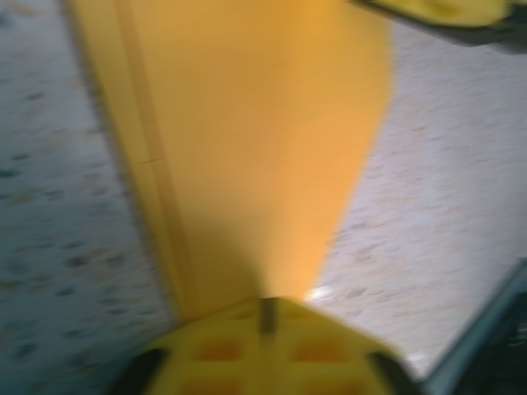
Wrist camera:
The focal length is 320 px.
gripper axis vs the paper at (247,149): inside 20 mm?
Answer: no
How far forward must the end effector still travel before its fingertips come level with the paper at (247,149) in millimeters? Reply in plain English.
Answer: For the fingertips to be even with the paper at (247,149), the arm must advance 10 mm.
